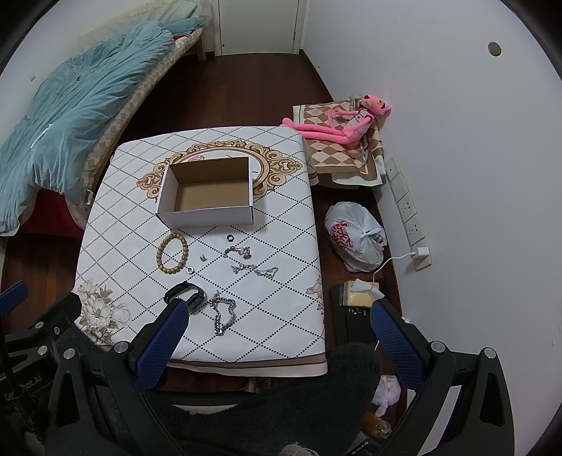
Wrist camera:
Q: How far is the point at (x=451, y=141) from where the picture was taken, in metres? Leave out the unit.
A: 0.410
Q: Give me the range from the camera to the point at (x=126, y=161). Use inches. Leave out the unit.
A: 18.5
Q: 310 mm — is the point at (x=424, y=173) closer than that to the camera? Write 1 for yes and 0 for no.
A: 0
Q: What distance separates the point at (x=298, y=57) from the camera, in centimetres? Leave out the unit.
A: 170.1
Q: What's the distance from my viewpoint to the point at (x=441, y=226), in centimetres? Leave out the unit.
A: 50.9
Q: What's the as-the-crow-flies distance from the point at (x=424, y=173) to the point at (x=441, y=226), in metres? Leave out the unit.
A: 0.178
